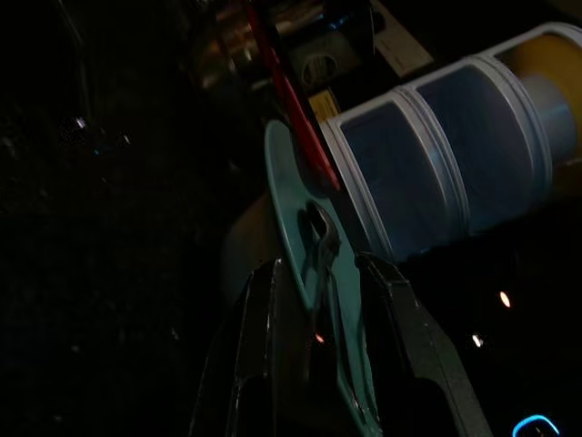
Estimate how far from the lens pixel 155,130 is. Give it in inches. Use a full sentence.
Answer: The distance between the lens and pixel 155,130 is 9.0 inches.
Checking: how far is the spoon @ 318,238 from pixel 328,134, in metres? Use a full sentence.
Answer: The distance separating the spoon @ 318,238 and pixel 328,134 is roughly 0.373 metres.
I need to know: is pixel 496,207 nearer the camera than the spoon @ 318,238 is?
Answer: no
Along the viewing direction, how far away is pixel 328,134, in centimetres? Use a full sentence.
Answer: Looking through the camera, pixel 328,134 is about 53.3 centimetres away.
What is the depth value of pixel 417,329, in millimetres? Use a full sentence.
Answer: The range from the camera to pixel 417,329 is 76 millimetres.
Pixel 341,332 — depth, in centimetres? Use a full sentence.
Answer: The z-distance from the camera to pixel 341,332 is 13.0 centimetres.
